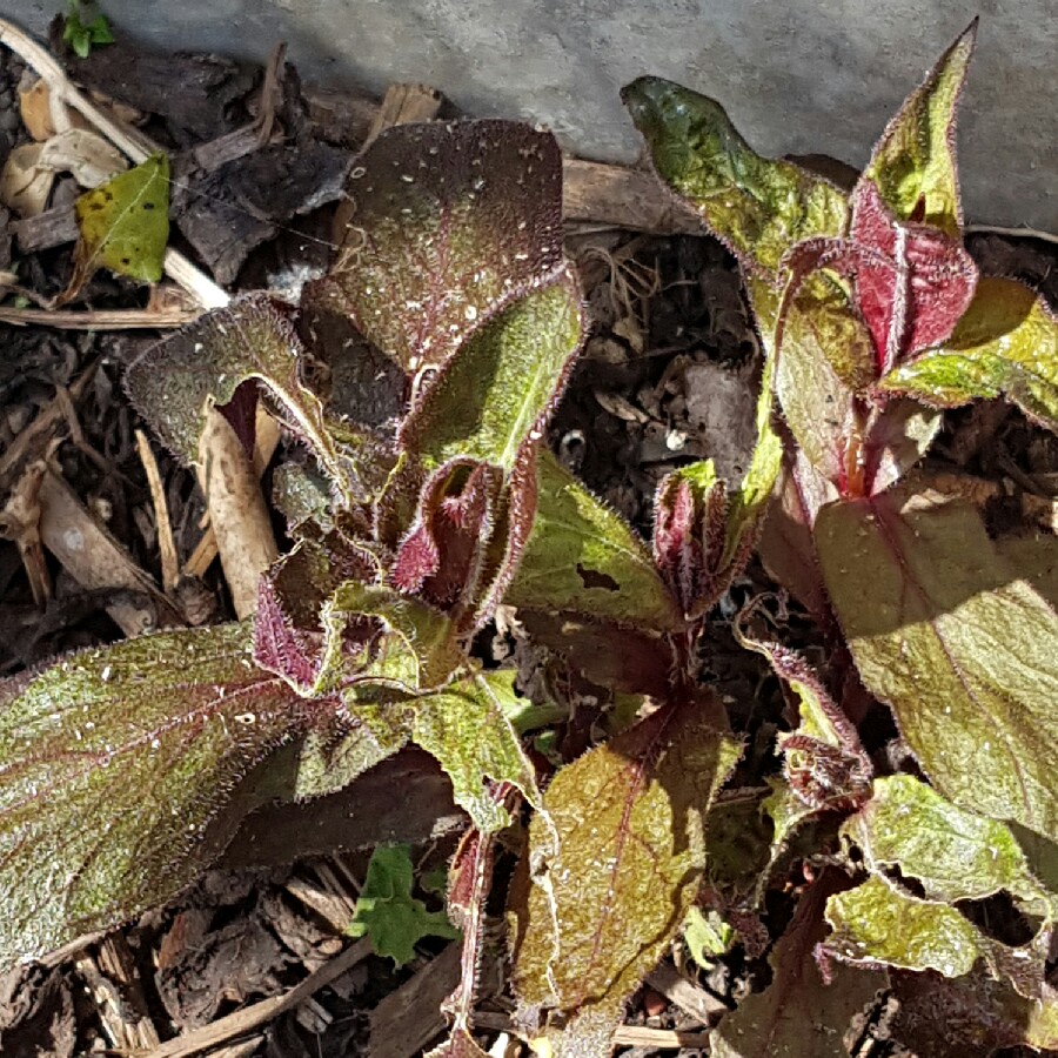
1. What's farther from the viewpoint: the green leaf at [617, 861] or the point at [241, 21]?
The point at [241, 21]
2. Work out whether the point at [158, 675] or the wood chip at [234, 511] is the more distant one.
The wood chip at [234, 511]
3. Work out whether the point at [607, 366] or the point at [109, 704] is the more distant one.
The point at [607, 366]
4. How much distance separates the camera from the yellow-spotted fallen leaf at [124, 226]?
16.0 inches
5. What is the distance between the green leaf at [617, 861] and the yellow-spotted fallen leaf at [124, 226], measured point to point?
6.5 inches
